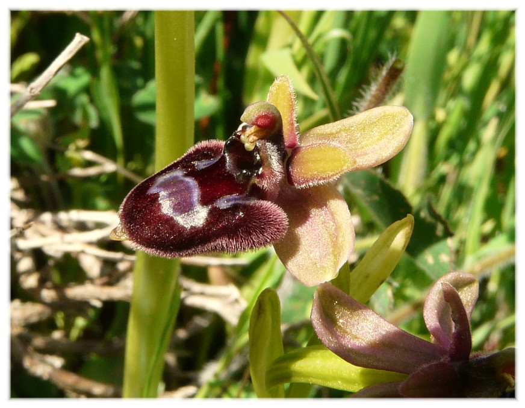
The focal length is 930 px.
Measured point to point, the green leaf at (325, 370) and the orchid flower at (265, 187) are 0.018m apart.
Measured point to point, the surface at (288, 129) and the thick green stalk at (168, 147) are 0.012m apart.
Measured point to point, the surface at (292, 300) and the surface at (427, 217) are 0.020m apart.
The orchid flower at (265, 187) has a depth from the camera of 0.090m.
The picture puts the green leaf at (325, 370) at a depth of 0.087m.
The thick green stalk sits 0.094m from the camera.
Measured from the camera, the surface at (483, 267) is 0.117m away.
Comparing how far the surface at (427, 217) and the surface at (288, 129) are from the camera, the farther is the surface at (427, 217).
